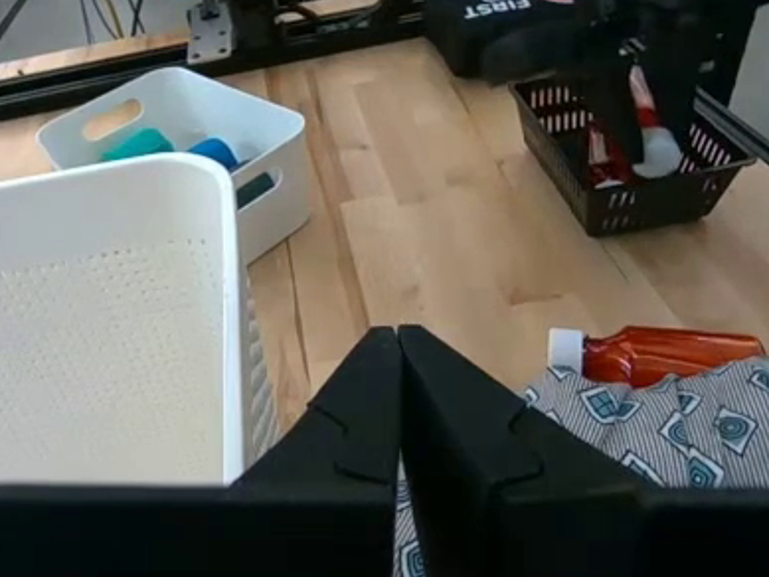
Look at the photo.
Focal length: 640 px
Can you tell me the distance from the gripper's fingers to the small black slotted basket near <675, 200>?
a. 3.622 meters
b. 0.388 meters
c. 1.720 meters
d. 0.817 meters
b

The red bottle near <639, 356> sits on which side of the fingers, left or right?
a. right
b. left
a

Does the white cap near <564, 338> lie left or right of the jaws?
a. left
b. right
b

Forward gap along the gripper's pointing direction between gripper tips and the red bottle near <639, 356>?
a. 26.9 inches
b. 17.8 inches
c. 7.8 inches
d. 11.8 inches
c

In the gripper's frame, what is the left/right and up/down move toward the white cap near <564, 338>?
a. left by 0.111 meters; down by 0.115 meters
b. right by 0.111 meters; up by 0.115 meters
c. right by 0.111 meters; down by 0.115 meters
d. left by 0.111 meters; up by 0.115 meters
c

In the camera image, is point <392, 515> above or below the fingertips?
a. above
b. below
b

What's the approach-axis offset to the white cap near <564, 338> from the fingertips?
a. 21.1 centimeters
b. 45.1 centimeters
a

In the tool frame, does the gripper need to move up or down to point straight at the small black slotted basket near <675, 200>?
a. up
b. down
b

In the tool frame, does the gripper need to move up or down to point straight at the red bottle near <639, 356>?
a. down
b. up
a

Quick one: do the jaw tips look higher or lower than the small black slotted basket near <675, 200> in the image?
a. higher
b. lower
b

